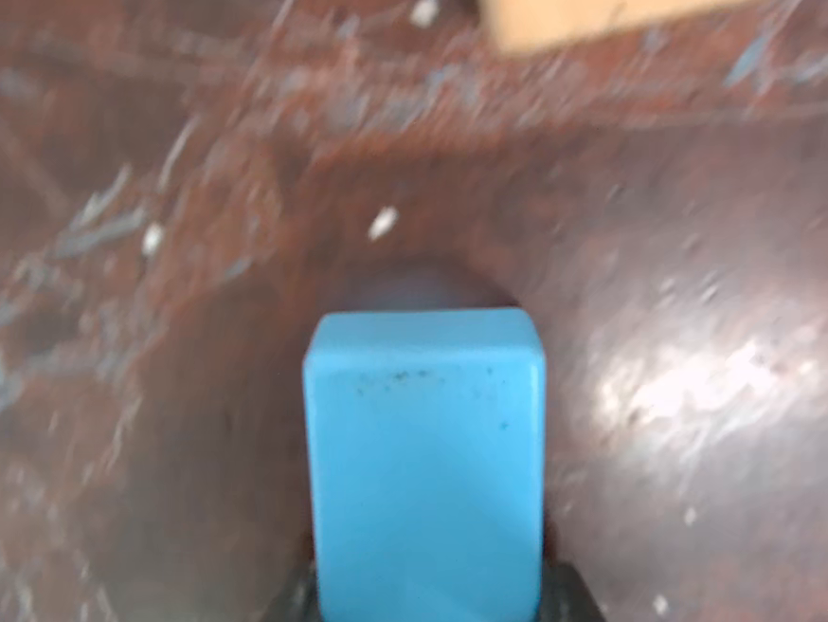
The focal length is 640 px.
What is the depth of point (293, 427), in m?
0.092
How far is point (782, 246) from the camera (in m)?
0.086
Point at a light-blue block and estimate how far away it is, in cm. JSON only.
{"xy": [421, 385], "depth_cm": 7.5}
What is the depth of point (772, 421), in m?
0.092
